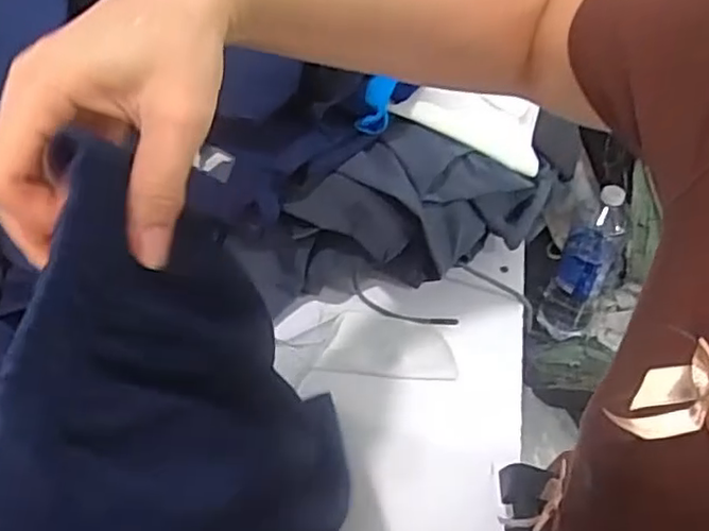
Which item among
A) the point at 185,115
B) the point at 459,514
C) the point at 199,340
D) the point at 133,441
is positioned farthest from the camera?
the point at 459,514

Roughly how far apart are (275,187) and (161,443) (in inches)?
13.60

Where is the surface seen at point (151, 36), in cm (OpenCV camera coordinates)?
(-7.4, -8.4, 24.9)

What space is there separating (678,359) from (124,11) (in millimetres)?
239

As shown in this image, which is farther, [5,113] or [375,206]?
[375,206]

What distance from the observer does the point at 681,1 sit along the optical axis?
0.943 ft

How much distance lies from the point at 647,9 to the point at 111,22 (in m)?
0.23

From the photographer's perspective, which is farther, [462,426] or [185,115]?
[462,426]

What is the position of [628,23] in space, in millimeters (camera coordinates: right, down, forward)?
(125, -110, 309)

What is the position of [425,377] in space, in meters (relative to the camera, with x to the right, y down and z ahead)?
(0.065, 0.103, 0.626)

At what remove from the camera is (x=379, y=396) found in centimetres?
61.6

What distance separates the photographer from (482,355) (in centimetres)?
63.6

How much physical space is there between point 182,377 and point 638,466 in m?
0.18

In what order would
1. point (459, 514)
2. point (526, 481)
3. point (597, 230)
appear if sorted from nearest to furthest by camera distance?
point (526, 481), point (459, 514), point (597, 230)

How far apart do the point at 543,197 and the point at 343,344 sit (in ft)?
0.82

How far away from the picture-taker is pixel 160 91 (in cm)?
24.8

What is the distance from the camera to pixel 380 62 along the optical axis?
1.134 feet

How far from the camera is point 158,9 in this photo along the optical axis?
254mm

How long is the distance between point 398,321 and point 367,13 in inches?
14.87

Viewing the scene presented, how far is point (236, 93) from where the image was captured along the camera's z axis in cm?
49.2

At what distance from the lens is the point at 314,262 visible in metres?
0.64

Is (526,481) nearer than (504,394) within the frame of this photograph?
Yes

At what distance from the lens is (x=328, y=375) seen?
0.62 m
